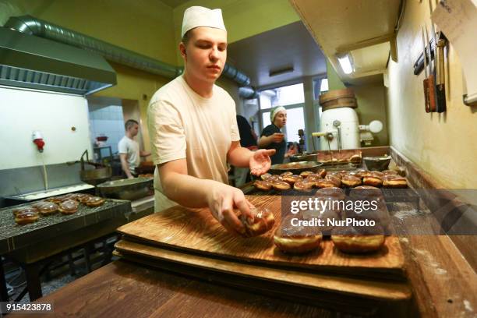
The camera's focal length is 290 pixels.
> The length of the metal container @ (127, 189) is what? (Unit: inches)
approximately 16.3 in
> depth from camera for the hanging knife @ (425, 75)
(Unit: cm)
approximately 108.9 cm
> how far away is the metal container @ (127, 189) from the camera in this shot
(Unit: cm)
approximately 219.1 cm
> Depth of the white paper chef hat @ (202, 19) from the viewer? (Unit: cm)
approximately 115.2 cm
